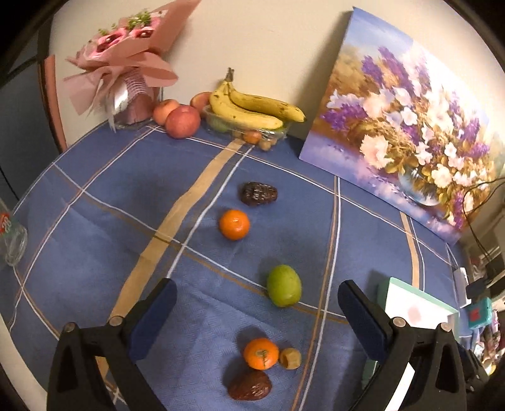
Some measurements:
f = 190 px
Would the dark wrinkled fruit at 253,386 need a longer hook than the red apple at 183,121 to pull it in to the camera?
no
Is it correct to say that the red apple sits nearer to the camera than the green fruit at 283,281?
no
If the green fruit at 283,281 shifted slightly left in the frame, would the horizontal distance between the green fruit at 283,281 and the red apple shrink?
yes
If the arm carries something sideways from the red apple to the green fruit at 283,281, which direction does it move across the picture, right or left?
right
Suppose a leash fixed at the camera lets a toy go as far as the dark wrinkled fruit at 253,386 at most. Could the toy get to the green fruit at 283,281?
no
